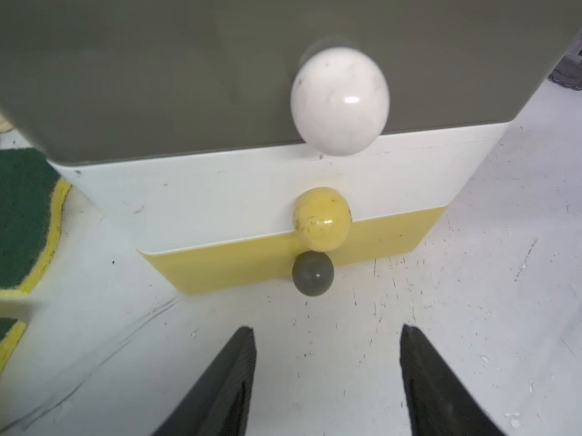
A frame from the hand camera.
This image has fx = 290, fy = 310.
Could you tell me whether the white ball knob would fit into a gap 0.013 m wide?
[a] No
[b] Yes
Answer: a
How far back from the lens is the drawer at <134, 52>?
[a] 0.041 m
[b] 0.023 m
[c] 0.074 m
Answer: c
